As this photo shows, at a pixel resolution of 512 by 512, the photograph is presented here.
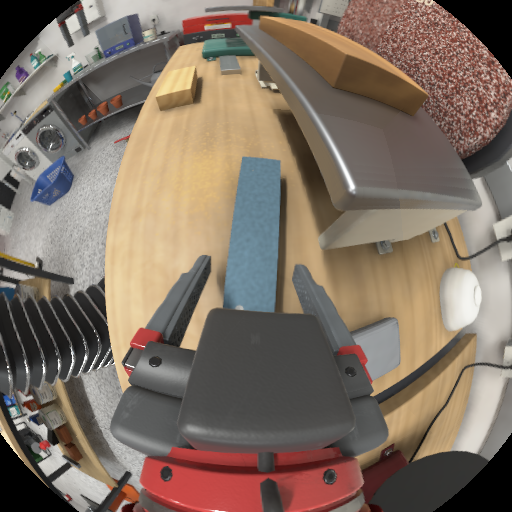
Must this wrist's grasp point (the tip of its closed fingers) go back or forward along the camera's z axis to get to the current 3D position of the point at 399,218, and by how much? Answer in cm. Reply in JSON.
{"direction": "back", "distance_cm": 7.9}

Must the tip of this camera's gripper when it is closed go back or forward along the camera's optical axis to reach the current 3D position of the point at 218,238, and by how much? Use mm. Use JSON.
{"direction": "forward", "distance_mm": 35}

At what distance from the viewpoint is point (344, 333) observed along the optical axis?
85 mm

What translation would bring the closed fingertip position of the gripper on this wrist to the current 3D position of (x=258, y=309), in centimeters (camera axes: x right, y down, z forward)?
(0.5, 3.5, -1.0)

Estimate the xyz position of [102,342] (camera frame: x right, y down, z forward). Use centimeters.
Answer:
(-64.1, 36.1, 53.8)

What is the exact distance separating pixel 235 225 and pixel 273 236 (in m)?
0.04

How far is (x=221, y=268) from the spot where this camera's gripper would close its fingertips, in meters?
0.04

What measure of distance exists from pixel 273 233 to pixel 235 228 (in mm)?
36

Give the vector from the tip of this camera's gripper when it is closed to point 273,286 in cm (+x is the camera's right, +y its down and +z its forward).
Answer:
(1.9, 1.6, -0.4)

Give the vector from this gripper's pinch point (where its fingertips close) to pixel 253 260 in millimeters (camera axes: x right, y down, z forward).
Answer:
(1, -7, 0)

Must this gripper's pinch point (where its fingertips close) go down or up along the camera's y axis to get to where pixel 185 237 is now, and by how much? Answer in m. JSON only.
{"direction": "up", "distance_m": 0.032}

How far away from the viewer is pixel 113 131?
138.3 cm

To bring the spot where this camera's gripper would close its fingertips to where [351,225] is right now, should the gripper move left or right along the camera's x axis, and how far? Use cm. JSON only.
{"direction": "right", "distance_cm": 5.7}

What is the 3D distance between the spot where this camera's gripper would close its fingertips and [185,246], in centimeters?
8.4

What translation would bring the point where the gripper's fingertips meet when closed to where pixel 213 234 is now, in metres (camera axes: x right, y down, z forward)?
(-0.044, -0.035, 0.035)

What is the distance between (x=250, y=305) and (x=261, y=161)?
157mm

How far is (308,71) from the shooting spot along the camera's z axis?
0.06 meters

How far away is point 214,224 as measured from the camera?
20.7 cm

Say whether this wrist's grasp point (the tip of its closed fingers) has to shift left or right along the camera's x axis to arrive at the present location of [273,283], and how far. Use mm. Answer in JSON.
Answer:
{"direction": "right", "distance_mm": 19}

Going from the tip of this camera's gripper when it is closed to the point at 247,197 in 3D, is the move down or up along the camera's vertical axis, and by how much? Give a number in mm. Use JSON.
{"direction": "up", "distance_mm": 70}
